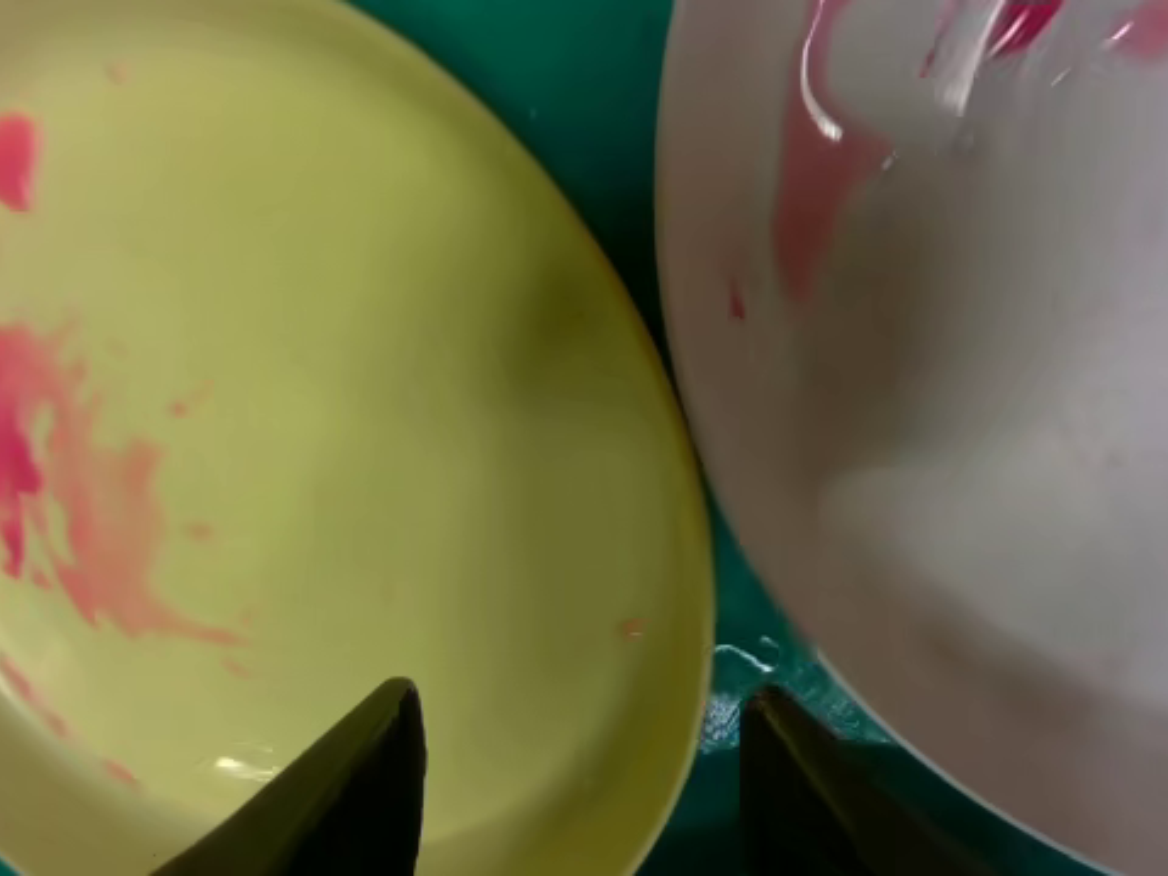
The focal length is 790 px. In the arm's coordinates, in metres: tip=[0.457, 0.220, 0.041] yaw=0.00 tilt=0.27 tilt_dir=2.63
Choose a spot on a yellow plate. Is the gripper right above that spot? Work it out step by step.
Yellow plate: pixel (246, 441)
Going straight down, the gripper lands at: (630, 583)
Error right in the picture ≈ -0.072 m
Error up in the picture ≈ 0.018 m
Picture right, in the arm's axes = (cos(yaw), sin(yaw)) = (cos(0.00), sin(0.00)) = (1.000, 0.000)
Picture up, in the arm's axes = (-sin(yaw), cos(yaw)) = (0.000, 1.000)
Move = error right × picture right + error up × picture up = -0.072 × (1.000, 0.000) + 0.018 × (0.000, 1.000) = (-0.072, 0.018) m
New position = tip + move = (0.457, 0.220) + (-0.072, 0.018) = (0.385, 0.238) m
Length of the move = √((-0.072)² + 0.018²) = 0.074 m
Lined up (within 0.02 m)? 0.074 ≥ 0.02, so no
